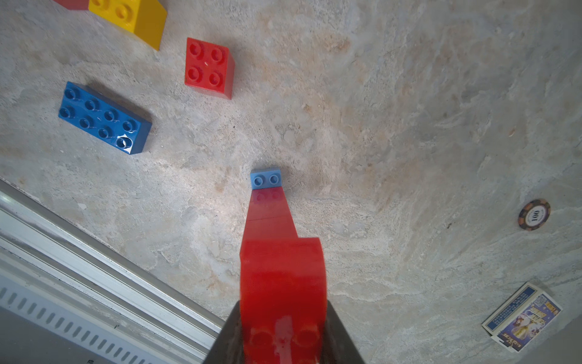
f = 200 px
[INFO] depth margin the point at (344, 241) over the point at (136, 195) (centimetres): 3.6
[INFO] distance camera to the point at (407, 347) (centimetres): 31.8
[INFO] the point at (118, 87) z-depth (centimetres): 19.5
[INFO] distance from camera to the point at (520, 37) (centimetres): 21.2
[INFO] Distance (the point at (136, 195), the point at (344, 310)) (centimetres): 29.8
